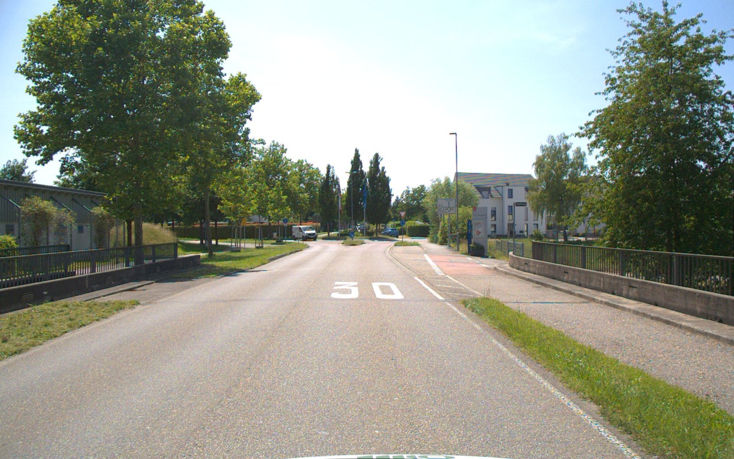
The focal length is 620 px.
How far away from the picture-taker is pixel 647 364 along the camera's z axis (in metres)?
7.40

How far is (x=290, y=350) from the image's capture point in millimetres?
7605

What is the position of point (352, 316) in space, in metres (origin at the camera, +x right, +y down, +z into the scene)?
(-0.35, 1.46, 10.43)

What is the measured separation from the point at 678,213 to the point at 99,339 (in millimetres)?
17857

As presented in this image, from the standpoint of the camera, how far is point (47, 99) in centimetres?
2695

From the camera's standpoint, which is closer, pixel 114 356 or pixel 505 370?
pixel 505 370

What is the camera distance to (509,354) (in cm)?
745

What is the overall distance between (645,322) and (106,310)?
947 centimetres

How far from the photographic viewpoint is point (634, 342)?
8.63 meters

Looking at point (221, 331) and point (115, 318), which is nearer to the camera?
point (221, 331)

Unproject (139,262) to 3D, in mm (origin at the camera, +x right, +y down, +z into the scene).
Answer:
(-7993, 1193, 21152)

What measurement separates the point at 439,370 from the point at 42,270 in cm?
1180

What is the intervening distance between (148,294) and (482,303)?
802 cm

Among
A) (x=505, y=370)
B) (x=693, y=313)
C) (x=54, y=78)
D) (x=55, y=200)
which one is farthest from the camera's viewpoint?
(x=55, y=200)

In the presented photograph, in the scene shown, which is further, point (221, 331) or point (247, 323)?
point (247, 323)

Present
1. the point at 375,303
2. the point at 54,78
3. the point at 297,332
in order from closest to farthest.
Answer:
1. the point at 297,332
2. the point at 375,303
3. the point at 54,78

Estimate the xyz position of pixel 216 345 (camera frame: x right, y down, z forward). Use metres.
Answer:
(-2.04, 1.49, 8.06)

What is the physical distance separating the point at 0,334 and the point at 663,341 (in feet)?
31.1

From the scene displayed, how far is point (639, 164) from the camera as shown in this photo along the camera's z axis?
20.9 m

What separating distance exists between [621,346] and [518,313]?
235cm

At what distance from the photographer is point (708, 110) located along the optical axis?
774 inches

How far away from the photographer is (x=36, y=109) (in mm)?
27213

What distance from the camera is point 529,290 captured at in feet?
50.0
